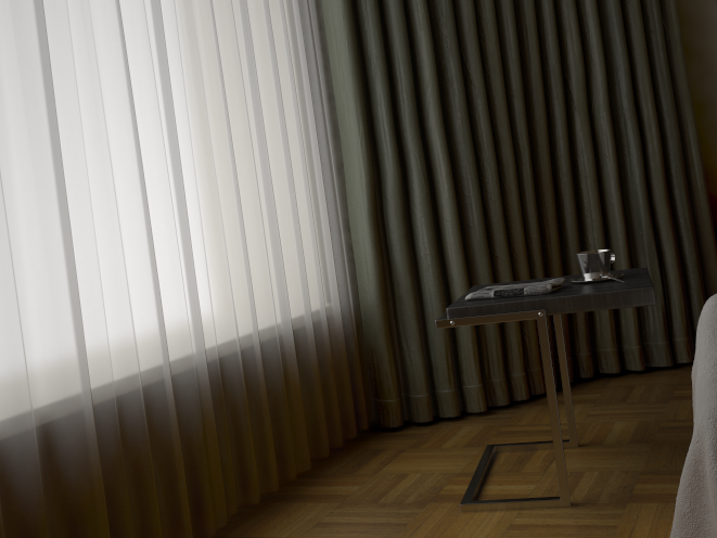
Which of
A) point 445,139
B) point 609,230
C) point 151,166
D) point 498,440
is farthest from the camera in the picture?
point 609,230

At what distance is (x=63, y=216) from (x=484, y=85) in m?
1.90

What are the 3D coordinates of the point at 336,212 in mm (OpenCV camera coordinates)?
(-74, -197, 3288)

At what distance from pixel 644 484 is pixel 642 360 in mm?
1349

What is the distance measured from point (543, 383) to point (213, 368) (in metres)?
1.52

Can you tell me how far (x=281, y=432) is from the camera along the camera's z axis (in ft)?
9.30

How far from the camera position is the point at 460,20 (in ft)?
11.4

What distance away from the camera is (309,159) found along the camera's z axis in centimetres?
319

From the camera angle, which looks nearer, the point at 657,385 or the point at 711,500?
the point at 711,500

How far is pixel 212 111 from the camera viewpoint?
2680 mm

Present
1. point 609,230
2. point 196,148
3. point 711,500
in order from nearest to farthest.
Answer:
point 711,500, point 196,148, point 609,230

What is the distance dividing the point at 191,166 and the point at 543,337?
3.34 ft

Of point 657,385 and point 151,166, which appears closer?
point 151,166

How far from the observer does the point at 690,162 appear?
385 cm

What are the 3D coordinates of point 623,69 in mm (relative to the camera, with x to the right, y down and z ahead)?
(1046, -787, 3732)

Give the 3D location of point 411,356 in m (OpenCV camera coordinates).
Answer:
(0.19, 0.31, 3.42)

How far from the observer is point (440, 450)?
122 inches

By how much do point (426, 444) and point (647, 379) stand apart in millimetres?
1034

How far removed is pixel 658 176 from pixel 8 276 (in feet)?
8.84

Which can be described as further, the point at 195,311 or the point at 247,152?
the point at 247,152

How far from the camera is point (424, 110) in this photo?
3.42 m

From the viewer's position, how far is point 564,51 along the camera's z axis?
371 centimetres

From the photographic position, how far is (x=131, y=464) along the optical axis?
7.33ft
